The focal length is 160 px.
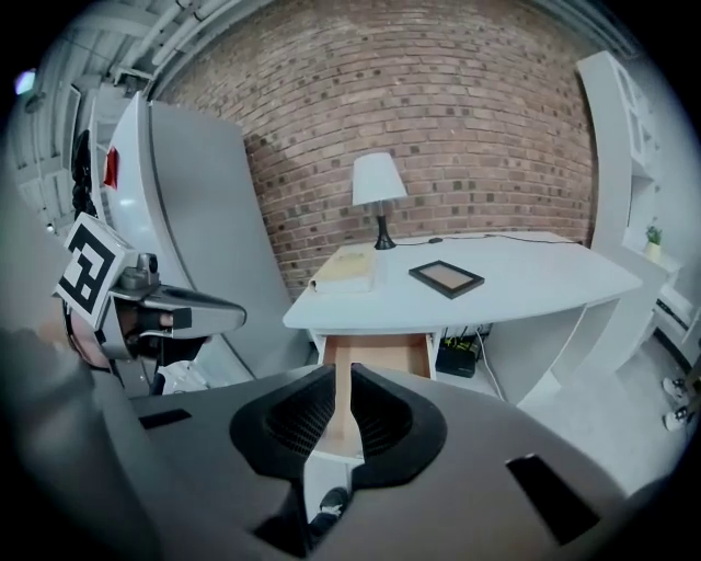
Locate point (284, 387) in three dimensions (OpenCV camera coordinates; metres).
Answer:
(-0.031, 0.050, 0.068)

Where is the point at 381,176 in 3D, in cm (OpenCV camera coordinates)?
(11.1, -35.9, 51.2)

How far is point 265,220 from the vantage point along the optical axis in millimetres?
855

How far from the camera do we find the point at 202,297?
0.137m

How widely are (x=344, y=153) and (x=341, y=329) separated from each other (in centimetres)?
75.3

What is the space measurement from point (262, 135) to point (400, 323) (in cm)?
105.0

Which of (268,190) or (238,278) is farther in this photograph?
(268,190)

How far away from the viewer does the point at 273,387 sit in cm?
6.6

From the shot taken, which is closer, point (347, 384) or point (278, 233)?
point (347, 384)

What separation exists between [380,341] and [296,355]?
0.709m

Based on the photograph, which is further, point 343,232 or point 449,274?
point 343,232

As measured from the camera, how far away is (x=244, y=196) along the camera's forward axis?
652 millimetres

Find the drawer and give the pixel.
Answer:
(375, 354)

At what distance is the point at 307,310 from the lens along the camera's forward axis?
372 mm

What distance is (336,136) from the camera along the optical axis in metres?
0.614

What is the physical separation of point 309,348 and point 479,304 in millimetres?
1137

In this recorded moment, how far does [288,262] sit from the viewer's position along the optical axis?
0.955 metres

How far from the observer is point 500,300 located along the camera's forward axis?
263 millimetres
